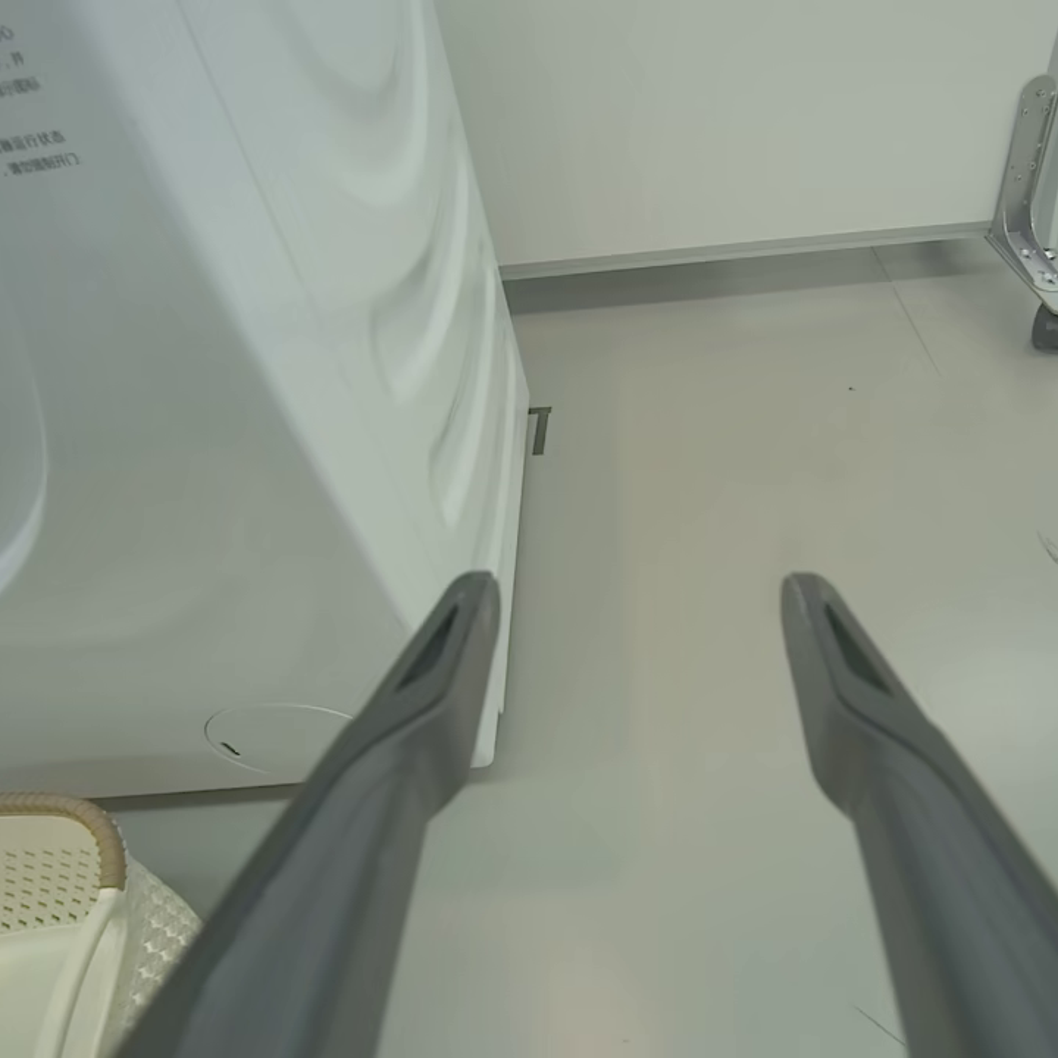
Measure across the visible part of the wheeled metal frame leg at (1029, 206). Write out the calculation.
Real size ≈ 26.9 cm
Opposite edges: (1016, 117), (1050, 348)
Size in the image = √((1050 - 1016)² + (348 - 117)²) = 233 px
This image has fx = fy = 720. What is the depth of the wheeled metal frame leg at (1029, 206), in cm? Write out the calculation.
Depth = focal length × real size / size in the image = 720 × 26.9 / 233 = 83.1 cm
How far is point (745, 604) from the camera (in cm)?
64.6
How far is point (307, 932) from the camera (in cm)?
6.1
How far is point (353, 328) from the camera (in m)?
0.355
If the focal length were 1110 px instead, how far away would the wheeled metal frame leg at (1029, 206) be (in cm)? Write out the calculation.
Depth = focal length × real size / size in the image = 1110 × 26.9 / 233 = 128.2 cm
